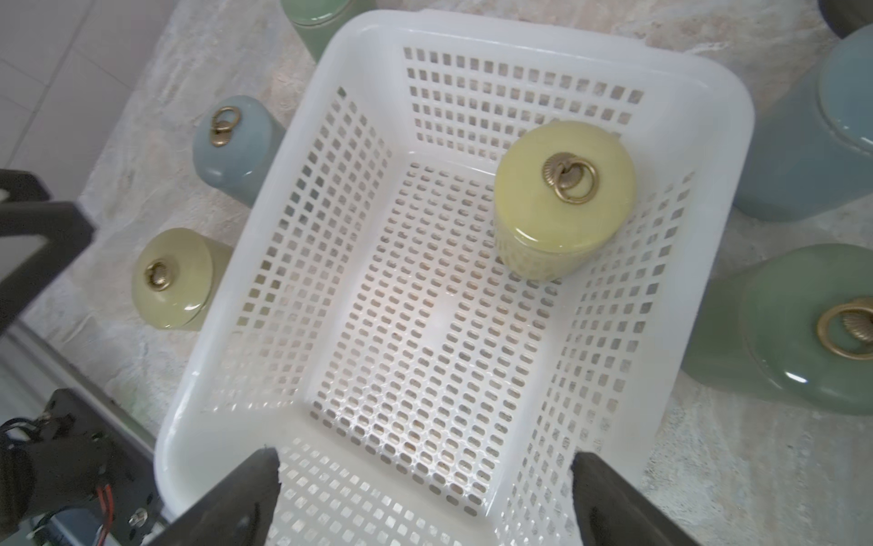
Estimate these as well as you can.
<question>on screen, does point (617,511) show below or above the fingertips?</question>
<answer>Below</answer>
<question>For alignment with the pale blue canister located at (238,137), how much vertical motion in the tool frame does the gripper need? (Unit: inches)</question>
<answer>Up by 3.0 inches</answer>
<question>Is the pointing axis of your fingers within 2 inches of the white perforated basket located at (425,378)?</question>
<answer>No</answer>
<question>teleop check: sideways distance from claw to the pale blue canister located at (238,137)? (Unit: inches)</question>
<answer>Left by 6.3 inches</answer>
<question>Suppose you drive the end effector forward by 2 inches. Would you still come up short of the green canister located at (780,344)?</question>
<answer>Yes</answer>
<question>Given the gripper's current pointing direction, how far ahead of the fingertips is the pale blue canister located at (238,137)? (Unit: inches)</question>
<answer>8.6 inches</answer>
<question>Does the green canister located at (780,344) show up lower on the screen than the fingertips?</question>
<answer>No</answer>
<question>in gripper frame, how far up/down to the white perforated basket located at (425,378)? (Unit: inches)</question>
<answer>Down by 4.2 inches</answer>
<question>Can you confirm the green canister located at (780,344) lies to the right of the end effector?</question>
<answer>Yes</answer>
